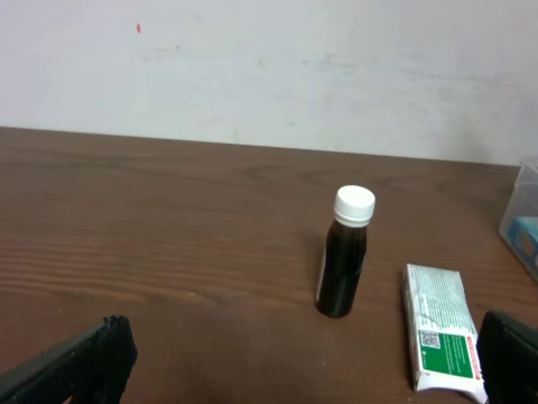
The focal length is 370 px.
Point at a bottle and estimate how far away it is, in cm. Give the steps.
Location: (345, 246)
Edge pixels: (325, 247), (365, 255)
Size in the image = √((365 - 325)² + (255 - 247)²) = 41 px
Real size ≈ 3.2 cm
Depth = focal length × real size / size in the image = 370 × 3.2 / 41 = 28.9 cm
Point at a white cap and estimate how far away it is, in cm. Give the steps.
Location: (355, 196)
Edge pixels: (350, 226), (358, 186)
Size in the image = √((358 - 350)² + (226 - 186)²) = 41 px
Real size ≈ 3.1 cm
Depth = focal length × real size / size in the image = 370 × 3.1 / 41 = 28.0 cm
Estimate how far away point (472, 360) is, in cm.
25.4
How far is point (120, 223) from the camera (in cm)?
39.9
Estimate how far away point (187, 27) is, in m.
0.514
